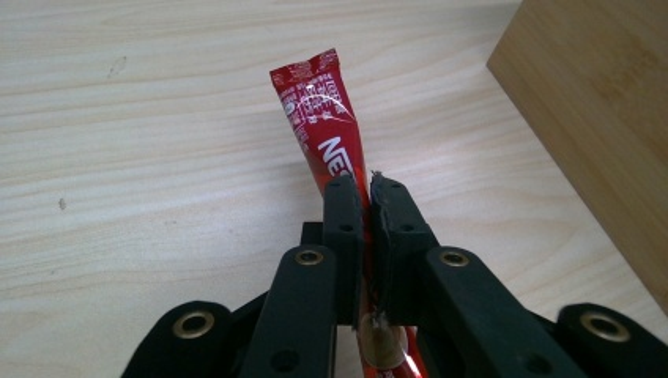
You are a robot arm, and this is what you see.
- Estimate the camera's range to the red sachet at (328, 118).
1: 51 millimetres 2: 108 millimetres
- 2
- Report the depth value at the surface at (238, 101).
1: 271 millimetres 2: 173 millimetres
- 2
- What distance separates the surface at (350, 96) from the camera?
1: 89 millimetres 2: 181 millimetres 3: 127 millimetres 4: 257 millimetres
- 2
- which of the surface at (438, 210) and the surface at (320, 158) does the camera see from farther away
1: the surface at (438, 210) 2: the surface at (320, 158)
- 1
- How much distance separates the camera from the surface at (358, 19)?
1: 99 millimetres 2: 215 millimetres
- 2
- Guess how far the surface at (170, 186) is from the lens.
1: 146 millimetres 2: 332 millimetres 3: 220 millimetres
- 1
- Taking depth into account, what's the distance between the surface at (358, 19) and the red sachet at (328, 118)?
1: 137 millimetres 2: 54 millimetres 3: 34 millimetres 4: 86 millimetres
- 1
